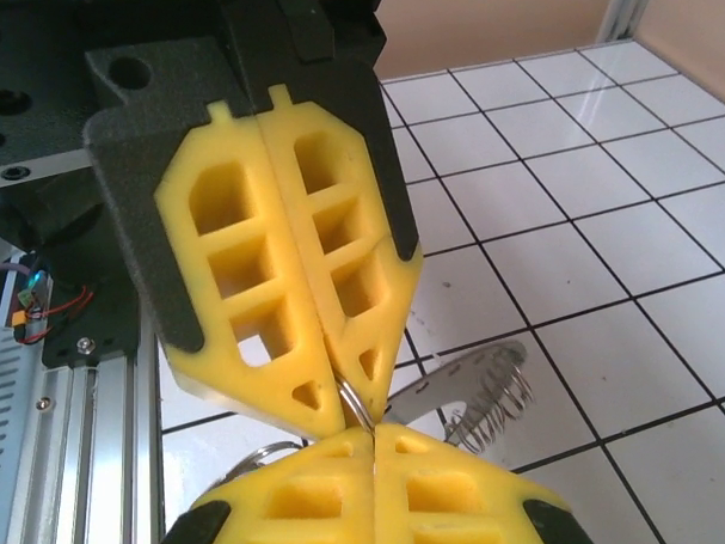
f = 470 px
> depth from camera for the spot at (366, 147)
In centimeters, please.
Roughly 9.1 centimeters.
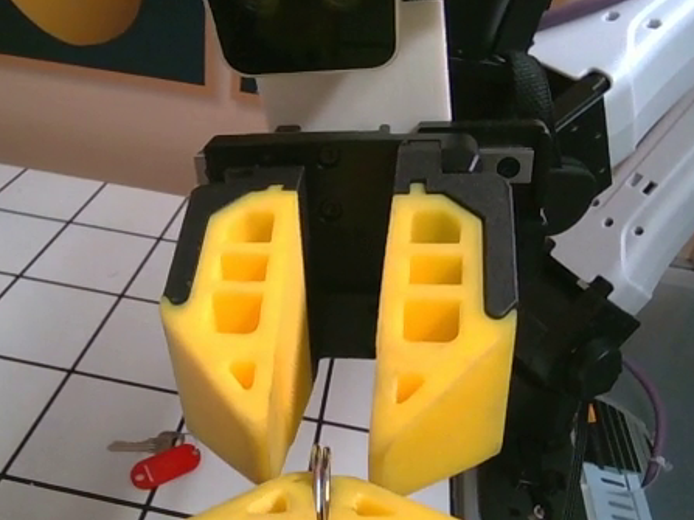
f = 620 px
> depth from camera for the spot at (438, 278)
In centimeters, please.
Roughly 12.9 centimeters.
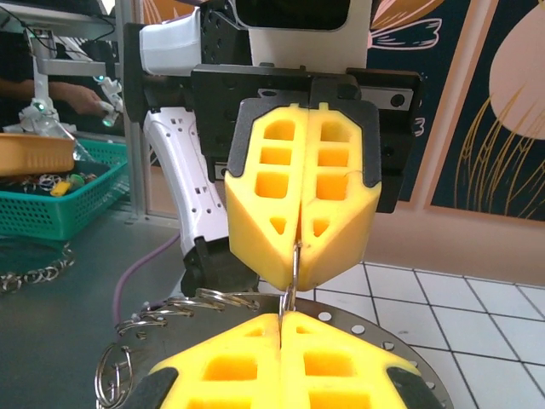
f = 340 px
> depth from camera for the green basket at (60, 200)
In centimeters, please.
Roughly 56.7 centimeters.
